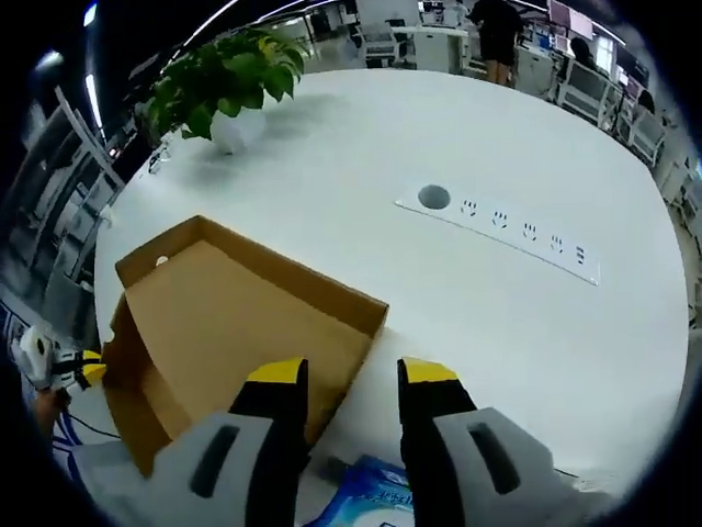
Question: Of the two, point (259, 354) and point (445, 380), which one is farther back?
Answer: Point (259, 354)

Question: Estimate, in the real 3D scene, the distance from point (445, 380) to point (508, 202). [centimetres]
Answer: 25.6 centimetres

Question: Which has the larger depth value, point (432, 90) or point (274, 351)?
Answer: Point (432, 90)

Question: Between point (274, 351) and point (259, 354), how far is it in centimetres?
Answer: 1.4 centimetres

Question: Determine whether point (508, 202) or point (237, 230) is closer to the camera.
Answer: Point (508, 202)

